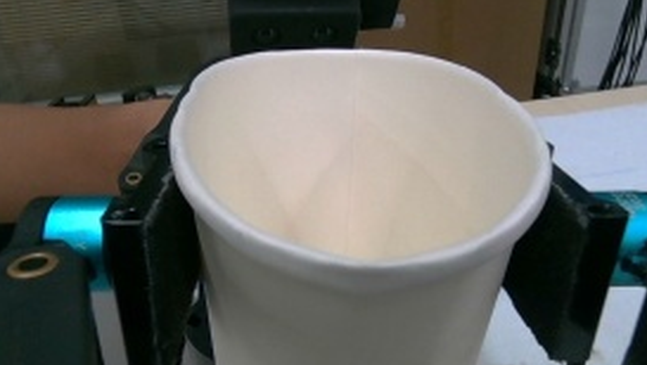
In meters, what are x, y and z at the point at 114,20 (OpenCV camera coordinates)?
(-1.019, -0.792, 2.479)

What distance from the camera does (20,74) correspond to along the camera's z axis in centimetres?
248.1

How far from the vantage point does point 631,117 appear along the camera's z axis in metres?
0.58

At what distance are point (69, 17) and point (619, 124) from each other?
251.2 centimetres

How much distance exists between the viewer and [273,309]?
71 millimetres

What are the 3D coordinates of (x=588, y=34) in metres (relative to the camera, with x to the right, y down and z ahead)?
(0.943, -0.527, 1.882)

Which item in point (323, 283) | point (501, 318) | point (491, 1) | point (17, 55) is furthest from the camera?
point (17, 55)

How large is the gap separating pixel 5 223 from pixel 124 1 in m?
2.38

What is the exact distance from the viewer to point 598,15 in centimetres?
184.9

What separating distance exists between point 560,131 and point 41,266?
0.57 metres

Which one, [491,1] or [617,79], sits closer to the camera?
[617,79]

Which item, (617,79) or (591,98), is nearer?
(591,98)

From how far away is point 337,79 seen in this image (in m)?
0.11

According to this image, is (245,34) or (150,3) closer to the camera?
(245,34)

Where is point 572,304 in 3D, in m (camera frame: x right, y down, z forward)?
(0.038, 0.019, 0.080)

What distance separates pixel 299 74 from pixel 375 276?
5.6cm

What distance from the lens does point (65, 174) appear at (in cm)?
33.5

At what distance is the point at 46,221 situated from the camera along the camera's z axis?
0.08m

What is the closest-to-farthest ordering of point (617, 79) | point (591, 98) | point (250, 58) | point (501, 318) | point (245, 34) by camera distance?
point (250, 58)
point (245, 34)
point (501, 318)
point (591, 98)
point (617, 79)

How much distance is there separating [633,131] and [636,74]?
92.9 centimetres

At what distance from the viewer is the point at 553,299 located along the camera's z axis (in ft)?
0.27

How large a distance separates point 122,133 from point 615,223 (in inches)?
11.94

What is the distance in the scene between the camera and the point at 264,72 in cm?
10.3
